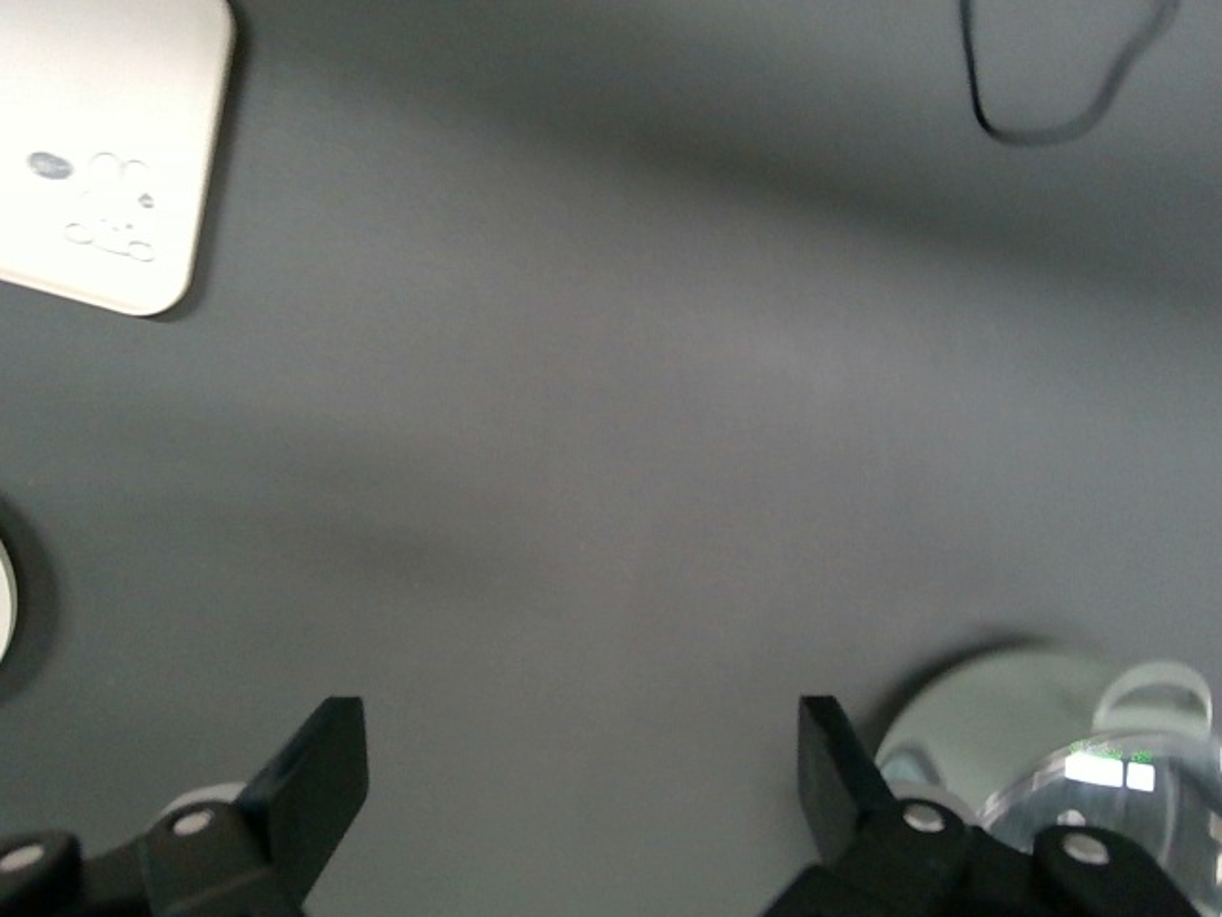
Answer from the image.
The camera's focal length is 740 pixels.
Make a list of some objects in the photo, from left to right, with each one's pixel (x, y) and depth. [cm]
1. white round object: [8, 598]; 52.1 cm
2. white round object: [230, 791]; 55.7 cm
3. white round object: [982, 728]; 49.0 cm
4. black cord: [1116, 73]; 48.2 cm

